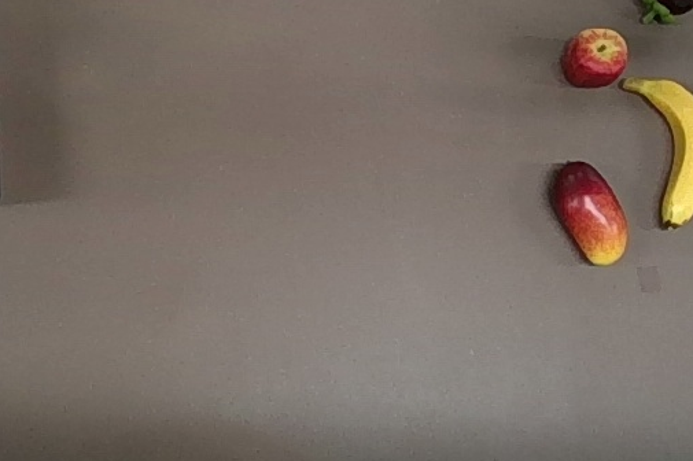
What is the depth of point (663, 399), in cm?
100.3
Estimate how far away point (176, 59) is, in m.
1.136
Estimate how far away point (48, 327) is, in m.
1.027
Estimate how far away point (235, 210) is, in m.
1.074
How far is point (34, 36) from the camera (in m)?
1.144
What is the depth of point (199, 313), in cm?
103.2
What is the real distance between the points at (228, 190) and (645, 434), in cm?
53.7
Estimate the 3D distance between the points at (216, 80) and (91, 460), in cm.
46.5
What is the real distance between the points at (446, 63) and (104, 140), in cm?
44.1
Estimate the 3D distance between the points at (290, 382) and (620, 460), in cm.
36.9
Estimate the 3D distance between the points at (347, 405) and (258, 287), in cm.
16.3
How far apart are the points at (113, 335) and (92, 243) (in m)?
0.109
